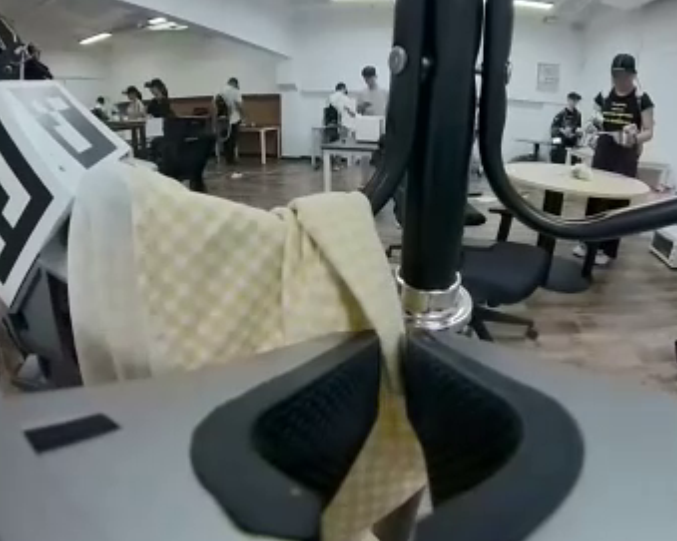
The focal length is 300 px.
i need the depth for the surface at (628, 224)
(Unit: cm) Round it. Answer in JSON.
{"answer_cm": 10}
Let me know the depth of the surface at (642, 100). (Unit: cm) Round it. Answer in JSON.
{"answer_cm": 122}
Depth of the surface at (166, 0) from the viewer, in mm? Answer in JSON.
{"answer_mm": 2176}
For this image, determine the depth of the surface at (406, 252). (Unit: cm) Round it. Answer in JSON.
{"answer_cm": 15}
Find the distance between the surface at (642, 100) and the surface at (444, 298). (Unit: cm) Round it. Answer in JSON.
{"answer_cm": 257}
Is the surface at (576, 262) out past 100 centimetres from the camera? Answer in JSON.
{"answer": true}
